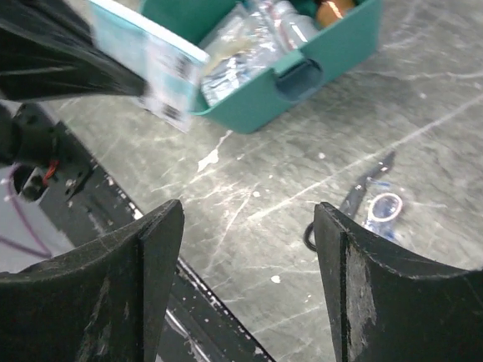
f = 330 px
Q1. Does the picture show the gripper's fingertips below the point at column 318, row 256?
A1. no

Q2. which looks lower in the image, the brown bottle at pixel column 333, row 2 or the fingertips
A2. the fingertips

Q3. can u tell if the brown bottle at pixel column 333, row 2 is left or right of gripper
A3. right

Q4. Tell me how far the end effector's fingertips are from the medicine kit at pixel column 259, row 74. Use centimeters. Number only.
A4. 18

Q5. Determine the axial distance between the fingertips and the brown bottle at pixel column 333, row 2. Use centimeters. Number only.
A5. 29

